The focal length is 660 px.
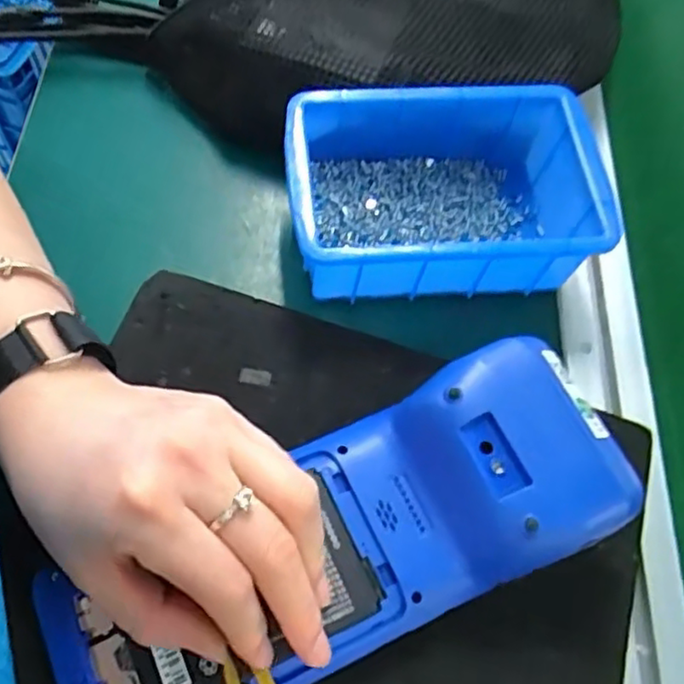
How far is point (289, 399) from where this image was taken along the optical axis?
0.305 m

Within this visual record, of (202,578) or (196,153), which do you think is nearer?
(202,578)

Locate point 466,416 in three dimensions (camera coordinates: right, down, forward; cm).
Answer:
(4.7, 2.8, 25.6)

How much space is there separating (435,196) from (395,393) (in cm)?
12.0

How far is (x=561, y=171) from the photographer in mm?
364

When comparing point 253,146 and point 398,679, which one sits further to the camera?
point 253,146

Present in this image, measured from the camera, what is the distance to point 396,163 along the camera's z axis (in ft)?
1.202

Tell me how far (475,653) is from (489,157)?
0.249 m

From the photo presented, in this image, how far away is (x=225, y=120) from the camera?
370 millimetres

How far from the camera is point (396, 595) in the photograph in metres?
0.255

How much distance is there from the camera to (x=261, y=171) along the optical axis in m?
0.371

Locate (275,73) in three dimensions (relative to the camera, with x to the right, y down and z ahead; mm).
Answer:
(-35, -140, 340)

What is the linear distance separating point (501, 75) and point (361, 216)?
105 millimetres

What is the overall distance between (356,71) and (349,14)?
0.143 ft

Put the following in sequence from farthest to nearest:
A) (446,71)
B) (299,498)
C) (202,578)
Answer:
1. (446,71)
2. (299,498)
3. (202,578)

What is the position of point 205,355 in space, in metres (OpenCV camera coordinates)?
(-0.065, 0.006, 0.311)

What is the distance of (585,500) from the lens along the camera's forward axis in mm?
251

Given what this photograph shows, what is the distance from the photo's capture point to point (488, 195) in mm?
368

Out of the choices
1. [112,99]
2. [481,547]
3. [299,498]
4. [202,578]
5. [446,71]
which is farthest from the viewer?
[112,99]

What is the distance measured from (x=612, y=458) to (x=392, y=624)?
0.105m

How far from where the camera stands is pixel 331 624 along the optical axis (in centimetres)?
24.6

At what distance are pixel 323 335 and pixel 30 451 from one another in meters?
0.143
